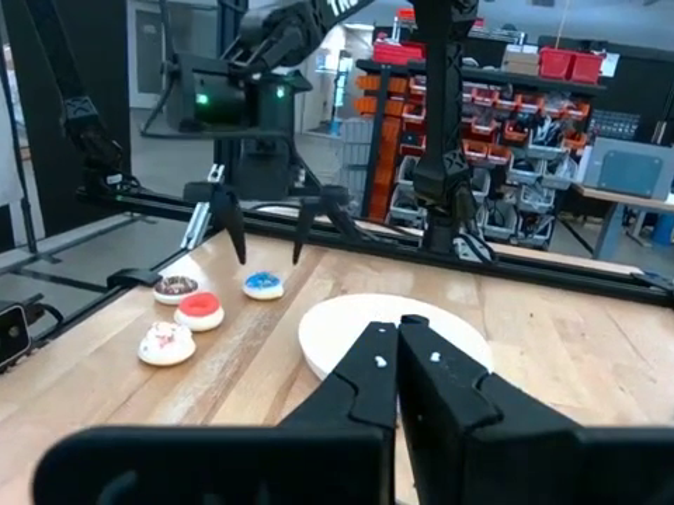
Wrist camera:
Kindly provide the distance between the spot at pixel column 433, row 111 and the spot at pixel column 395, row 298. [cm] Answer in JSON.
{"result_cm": 28}
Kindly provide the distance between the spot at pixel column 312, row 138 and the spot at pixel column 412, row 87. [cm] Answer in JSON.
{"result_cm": 226}
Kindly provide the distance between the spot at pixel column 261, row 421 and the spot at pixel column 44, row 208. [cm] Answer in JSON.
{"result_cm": 269}
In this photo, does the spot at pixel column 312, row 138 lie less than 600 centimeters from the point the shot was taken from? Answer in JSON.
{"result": true}
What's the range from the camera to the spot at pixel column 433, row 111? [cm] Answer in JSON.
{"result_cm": 64}
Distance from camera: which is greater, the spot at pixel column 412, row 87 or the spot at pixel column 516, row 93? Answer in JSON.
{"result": "spot at pixel column 412, row 87"}
